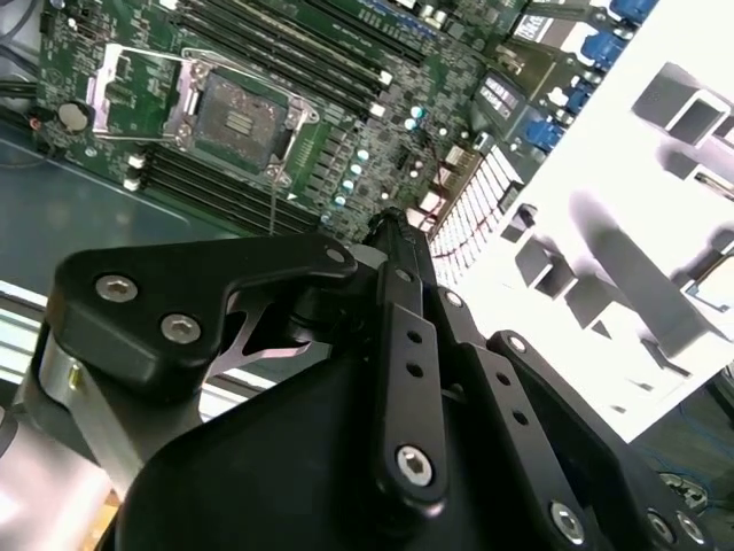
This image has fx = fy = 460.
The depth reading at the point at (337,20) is 12 in.
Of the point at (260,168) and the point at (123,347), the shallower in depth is the point at (123,347).
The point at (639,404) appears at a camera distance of 20 in.
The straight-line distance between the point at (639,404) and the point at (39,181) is 24 in.
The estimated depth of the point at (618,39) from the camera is 8 in.
